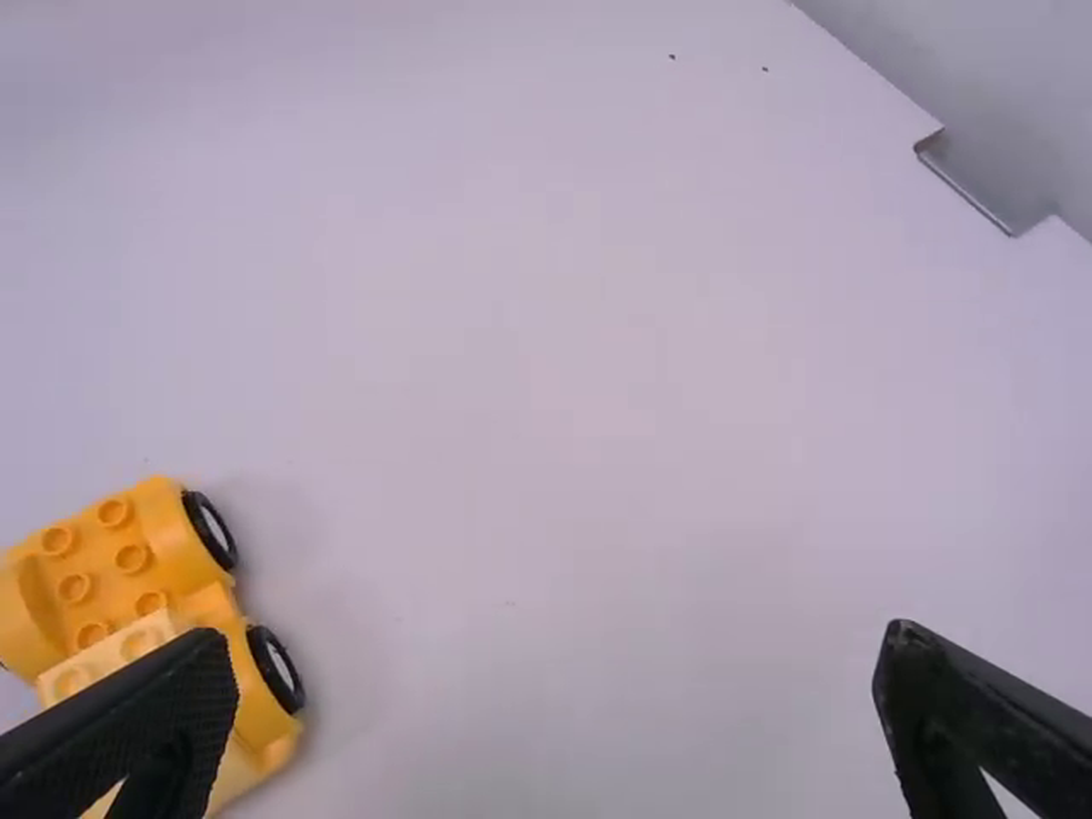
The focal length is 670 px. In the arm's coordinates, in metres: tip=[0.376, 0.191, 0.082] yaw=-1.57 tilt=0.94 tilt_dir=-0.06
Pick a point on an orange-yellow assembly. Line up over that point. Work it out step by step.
Orange-yellow assembly: pixel (111, 580)
Spot straight below the gripper: (524, 717)
Error right in the picture ≈ -0.114 m
Error up in the picture ≈ 0.032 m
Picture right, in the arm's axes = (cos(yaw), sin(yaw)) = (cos(-1.57), sin(-1.57)) = (0.001, -1.000)
Picture up, in the arm's axes = (-sin(yaw), cos(yaw)) = (1.000, 0.001)
Move = error right * picture right + error up * picture up = -0.114 * (0.001, -1.000) + 0.032 * (1.000, 0.001) = (0.032, 0.114) m
Goal = tip + move = (0.376, 0.191) + (0.032, 0.114) = (0.408, 0.305) m
Length of the move = sqrt(0.032^2 + 0.114^2) = 0.118 m
Lined up before the move (within 0.02 m)? 0.118 >= 0.02, so no
